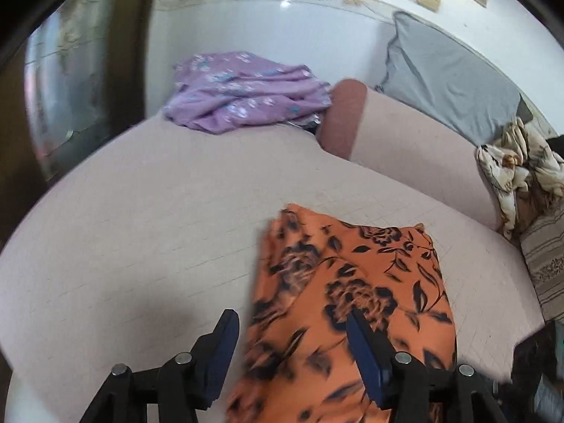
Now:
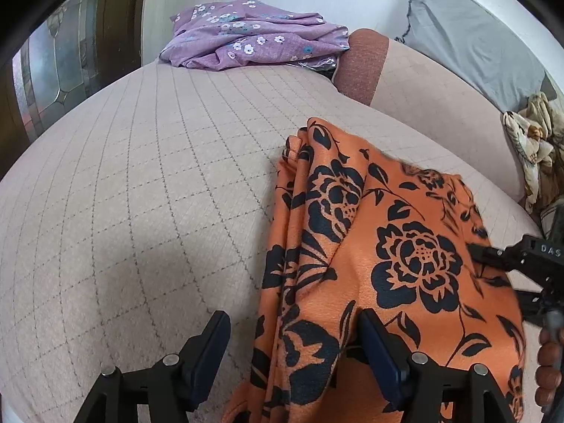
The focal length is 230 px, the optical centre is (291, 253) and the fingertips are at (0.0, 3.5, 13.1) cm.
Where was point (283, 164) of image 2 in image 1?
[267, 240]
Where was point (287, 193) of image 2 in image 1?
[267, 264]
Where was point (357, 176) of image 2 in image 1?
[314, 251]
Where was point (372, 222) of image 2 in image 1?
[322, 281]
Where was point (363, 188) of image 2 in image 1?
[318, 258]
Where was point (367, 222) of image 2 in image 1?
[319, 281]
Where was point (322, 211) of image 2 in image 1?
[286, 278]
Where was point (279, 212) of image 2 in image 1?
[261, 279]
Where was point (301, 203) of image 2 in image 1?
[274, 273]
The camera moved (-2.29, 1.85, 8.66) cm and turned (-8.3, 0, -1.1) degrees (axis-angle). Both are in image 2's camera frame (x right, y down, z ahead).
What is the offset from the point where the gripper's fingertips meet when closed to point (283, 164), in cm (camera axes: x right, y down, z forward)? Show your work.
Match in image 1: (267, 240)
Lens distortion: too large to triangulate
Depth ≈ 16.9 cm
Right of the camera ≈ -0.6 cm
Down from the camera ≈ -6.9 cm
Offset = (right, down, depth) - fingertips = (-0.6, -6.9, 16.9) - (0.0, 3.5, 13.1) = (-0.6, -10.4, 3.8) cm
Between the fingers? no
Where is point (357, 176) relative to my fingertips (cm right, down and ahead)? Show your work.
Match in image 1: (314, 251)
Lens distortion: too large to triangulate
Depth ≈ 15.1 cm
Right of the camera ≈ 4.6 cm
Down from the camera ≈ -5.4 cm
Offset = (right, down, depth) - fingertips = (4.6, -5.4, 15.1) - (0.0, 3.5, 13.1) = (4.6, -8.9, 2.0) cm
Between the fingers? no
